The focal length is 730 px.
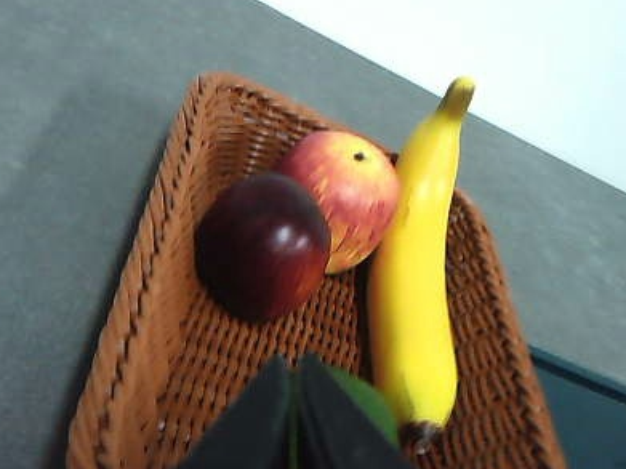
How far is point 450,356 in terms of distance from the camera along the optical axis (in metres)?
0.348

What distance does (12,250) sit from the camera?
32.0 cm

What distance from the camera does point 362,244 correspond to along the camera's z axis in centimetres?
38.3

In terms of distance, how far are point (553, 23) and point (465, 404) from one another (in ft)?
1.619

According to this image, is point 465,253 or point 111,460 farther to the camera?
point 465,253

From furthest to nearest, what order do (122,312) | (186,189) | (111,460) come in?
(186,189) > (122,312) > (111,460)

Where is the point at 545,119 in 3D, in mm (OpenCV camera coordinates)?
(249, -124, 784)

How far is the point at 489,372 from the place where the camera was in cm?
35.4

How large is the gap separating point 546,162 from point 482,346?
46.2cm

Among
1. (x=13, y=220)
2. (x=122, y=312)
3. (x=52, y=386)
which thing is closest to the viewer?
(x=122, y=312)

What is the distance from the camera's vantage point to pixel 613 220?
75.0 cm

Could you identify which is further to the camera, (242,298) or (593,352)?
(593,352)

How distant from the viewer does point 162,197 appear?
0.976 ft

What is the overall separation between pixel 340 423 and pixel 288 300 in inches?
9.48

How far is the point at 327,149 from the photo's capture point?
378 mm

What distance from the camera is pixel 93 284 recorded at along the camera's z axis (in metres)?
0.330

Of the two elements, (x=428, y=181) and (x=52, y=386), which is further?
(x=428, y=181)

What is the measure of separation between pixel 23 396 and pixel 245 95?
0.211 m

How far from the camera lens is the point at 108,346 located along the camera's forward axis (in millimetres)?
234

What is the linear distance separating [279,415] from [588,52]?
28.52 inches

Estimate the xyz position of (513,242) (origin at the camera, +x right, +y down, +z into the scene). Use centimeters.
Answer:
(16.1, 0.6, 59.0)

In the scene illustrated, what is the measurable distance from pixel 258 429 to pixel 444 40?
0.682 m

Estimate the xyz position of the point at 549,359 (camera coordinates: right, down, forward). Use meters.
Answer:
(0.154, 0.081, 0.482)
